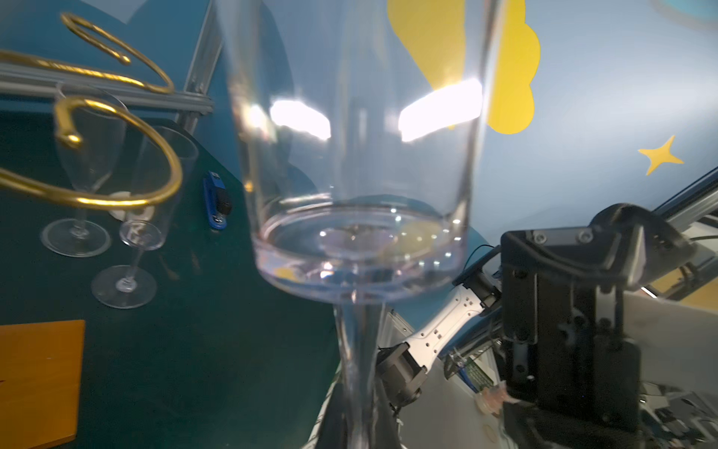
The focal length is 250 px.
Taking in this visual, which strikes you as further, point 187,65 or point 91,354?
point 187,65

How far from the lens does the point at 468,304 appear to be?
49.0 centimetres

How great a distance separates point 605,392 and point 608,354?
2.2 centimetres

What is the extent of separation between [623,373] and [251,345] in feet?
1.459

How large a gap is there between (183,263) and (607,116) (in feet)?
2.765

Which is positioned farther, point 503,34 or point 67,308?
point 503,34

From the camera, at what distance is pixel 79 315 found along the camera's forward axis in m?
0.314

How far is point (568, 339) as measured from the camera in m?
0.166

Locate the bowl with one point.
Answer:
(357,155)

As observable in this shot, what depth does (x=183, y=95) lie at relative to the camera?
628 millimetres

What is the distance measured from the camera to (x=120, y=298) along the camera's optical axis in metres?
0.351

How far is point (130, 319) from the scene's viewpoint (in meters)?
0.345

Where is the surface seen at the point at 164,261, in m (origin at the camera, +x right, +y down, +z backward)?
(-0.319, 0.016, -0.424)

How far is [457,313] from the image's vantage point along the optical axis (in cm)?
48.6

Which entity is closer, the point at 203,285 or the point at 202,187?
the point at 203,285

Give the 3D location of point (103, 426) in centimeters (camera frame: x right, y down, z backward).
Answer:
(-27.0, 17.5, -26.9)

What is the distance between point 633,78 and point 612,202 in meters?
0.218

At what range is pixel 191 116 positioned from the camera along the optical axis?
0.681 m
